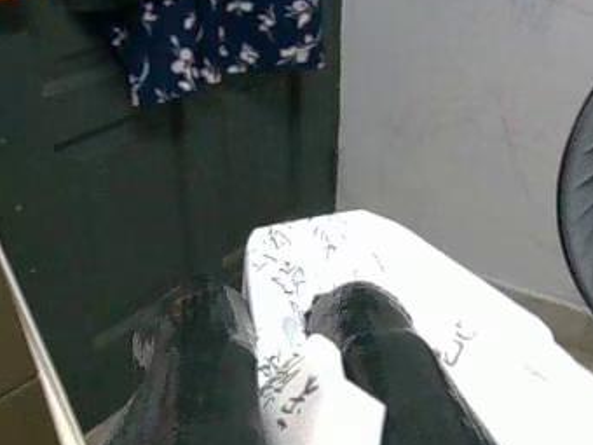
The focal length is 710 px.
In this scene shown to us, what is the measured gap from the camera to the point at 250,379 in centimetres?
6.7

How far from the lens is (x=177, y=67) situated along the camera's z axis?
1.01m

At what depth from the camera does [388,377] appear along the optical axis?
6.9cm

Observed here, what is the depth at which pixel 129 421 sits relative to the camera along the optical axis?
6.3 cm

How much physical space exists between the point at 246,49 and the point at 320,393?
113.3 centimetres

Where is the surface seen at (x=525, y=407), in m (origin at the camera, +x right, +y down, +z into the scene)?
(0.031, 0.025, 0.097)

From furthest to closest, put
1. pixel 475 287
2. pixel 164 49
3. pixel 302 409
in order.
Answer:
pixel 164 49, pixel 475 287, pixel 302 409

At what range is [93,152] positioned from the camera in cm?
101.1

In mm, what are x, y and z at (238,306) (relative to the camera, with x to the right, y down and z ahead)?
(-7, 10, 85)

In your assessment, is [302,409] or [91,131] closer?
[302,409]

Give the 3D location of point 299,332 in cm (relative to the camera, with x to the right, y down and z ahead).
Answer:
(0.0, 1.5, 9.6)

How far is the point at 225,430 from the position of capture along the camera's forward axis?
59 millimetres

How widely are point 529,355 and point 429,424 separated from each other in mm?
48

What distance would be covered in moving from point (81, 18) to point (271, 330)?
3.087ft

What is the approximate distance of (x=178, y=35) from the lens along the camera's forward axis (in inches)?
39.67

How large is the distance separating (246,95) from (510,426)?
46.79 inches

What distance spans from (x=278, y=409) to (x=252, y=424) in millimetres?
12

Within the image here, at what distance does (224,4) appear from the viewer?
1.09m

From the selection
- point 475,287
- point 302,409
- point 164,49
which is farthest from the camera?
point 164,49

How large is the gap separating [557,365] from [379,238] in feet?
0.11

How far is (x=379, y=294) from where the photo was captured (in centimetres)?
9.4
